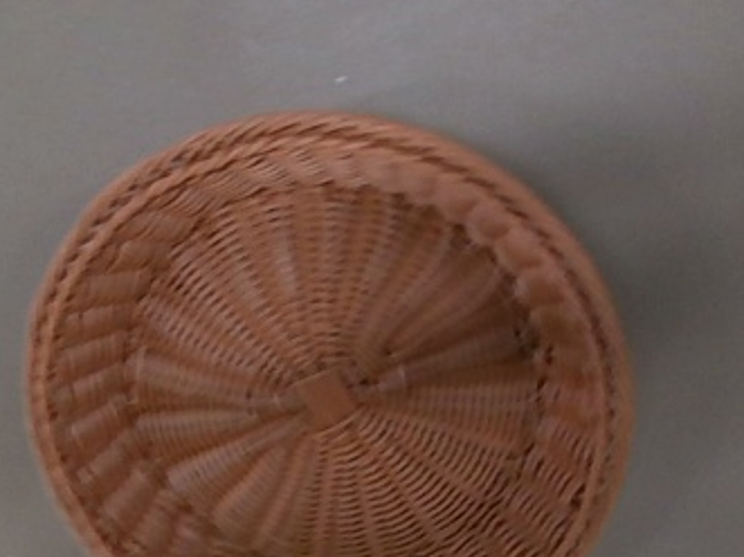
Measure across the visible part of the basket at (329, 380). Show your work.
Physical size ≈ 28.7 cm
Opposite edges: (28, 391), (630, 391)
Size in the image = 630 − 28 = 602 px
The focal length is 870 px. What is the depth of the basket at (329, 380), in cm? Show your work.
Distance from the camera = focal length × physical size / size in the image = 870 × 28.7 / 602 = 41.5 cm
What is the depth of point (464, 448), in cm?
46.6
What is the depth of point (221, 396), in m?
0.467
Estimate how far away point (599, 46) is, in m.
0.410
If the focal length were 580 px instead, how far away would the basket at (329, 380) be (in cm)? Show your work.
Distance from the camera = focal length × physical size / size in the image = 580 × 28.7 / 602 = 27.7 cm
